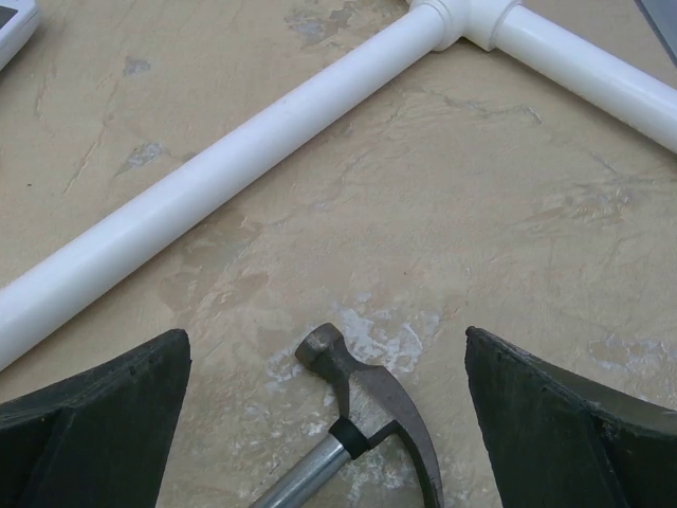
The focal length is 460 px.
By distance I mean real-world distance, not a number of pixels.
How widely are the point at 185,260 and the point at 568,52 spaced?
0.236m

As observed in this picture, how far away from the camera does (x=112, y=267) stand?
0.616 feet

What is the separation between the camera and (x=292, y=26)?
0.296m

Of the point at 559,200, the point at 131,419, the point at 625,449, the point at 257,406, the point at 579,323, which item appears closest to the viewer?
the point at 625,449

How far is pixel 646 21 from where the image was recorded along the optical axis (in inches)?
12.52

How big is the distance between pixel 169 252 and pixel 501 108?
0.202m

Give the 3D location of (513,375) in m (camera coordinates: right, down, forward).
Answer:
(0.041, 0.029, 0.109)

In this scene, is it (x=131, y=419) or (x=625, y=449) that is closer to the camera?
(x=625, y=449)

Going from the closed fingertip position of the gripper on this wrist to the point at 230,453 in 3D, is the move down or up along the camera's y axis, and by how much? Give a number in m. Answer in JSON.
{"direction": "down", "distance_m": 0.049}

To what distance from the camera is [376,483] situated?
173 millimetres

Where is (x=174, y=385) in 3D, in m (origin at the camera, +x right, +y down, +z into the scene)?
(-0.047, 0.038, 0.130)

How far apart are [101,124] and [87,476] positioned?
0.218 m

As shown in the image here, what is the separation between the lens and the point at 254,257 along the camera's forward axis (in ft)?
0.709

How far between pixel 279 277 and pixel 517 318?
11.0 cm

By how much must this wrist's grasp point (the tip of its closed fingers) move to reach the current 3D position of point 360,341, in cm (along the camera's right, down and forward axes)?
(1.3, 1.0, 5.2)

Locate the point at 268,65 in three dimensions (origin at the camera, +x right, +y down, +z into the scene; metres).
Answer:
(-0.043, -0.114, 0.279)

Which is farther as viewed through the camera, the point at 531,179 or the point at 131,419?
the point at 531,179

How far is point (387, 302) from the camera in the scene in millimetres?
209

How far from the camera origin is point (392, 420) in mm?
167

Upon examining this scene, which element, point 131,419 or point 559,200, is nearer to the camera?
point 131,419

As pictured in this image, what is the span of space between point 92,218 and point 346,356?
5.61 inches

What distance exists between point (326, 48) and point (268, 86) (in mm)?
48

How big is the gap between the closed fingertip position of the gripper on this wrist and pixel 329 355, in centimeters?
3.3

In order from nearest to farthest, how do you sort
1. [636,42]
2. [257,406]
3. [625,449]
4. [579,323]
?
[625,449] → [257,406] → [579,323] → [636,42]

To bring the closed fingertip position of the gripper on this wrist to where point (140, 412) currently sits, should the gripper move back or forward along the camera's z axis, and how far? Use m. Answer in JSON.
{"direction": "back", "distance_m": 0.041}

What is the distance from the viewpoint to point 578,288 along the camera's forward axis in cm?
21.7

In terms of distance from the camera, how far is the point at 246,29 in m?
0.293
